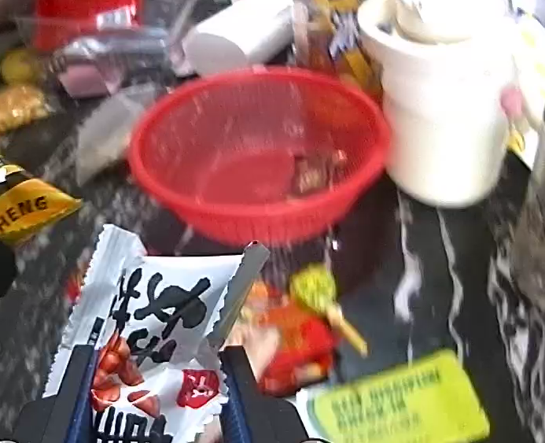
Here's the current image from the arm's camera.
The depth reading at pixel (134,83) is 52 cm.
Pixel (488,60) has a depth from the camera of 25 cm.
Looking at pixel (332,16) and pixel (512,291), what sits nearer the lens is pixel (512,291).
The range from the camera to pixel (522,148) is 36 cm.
